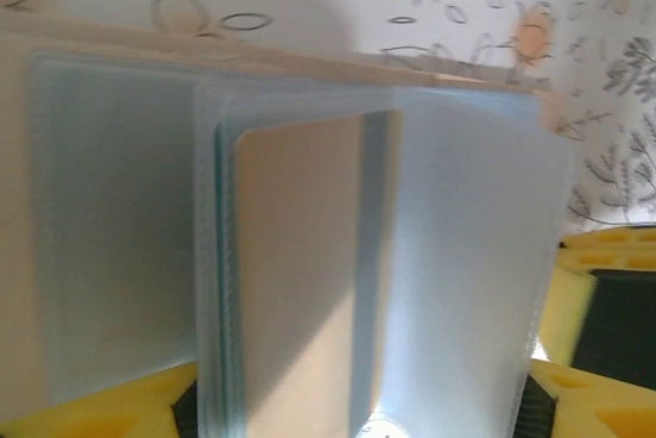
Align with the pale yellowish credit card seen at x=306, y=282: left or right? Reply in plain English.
Measured against the claw, the pale yellowish credit card seen at x=306, y=282 lies left.
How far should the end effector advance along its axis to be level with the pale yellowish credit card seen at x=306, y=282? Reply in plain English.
Only counting the approach direction, the pale yellowish credit card seen at x=306, y=282 is forward of the fingertip plane by 13 millimetres.
